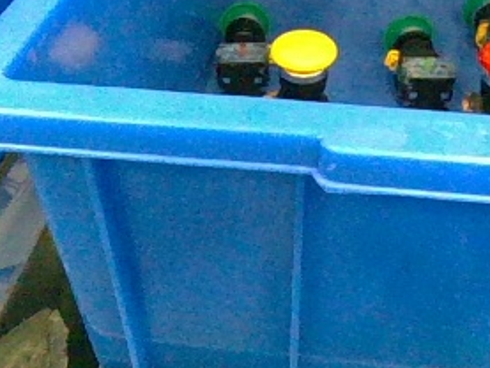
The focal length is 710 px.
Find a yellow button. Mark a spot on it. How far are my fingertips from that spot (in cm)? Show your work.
Where the fingertips would meet: at (352, 337), depth ≈ 10.2 cm
Yellow button: at (299, 52), depth ≈ 44.3 cm
Ahead = object depth - fingertip depth = 44.3 - 10.2 = 34.1 cm
Right of the fingertips ≈ -0.3 cm
Down from the fingertips ≈ -10.6 cm
Total distance = sqrt(ahead^2 + right^2 + down^2) = sqrt(34.1^2 + (-0.3)^2 + (-10.6)^2) = 35.7 cm
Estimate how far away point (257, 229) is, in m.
0.231
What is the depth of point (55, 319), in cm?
9.8
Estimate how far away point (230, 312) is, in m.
0.268
